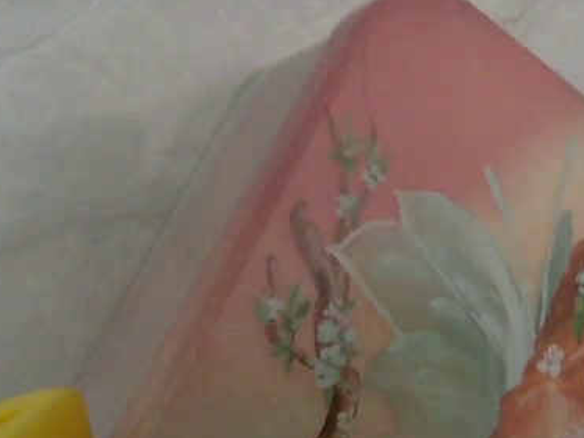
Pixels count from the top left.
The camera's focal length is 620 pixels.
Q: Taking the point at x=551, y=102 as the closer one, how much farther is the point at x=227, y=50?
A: Approx. 6.6 cm
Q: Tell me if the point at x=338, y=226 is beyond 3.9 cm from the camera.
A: Yes
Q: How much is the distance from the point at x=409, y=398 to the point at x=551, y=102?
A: Approx. 5.7 cm
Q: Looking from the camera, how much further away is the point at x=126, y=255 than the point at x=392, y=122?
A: Approx. 7.2 cm
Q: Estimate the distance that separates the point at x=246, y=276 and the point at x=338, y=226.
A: Approx. 1.6 cm
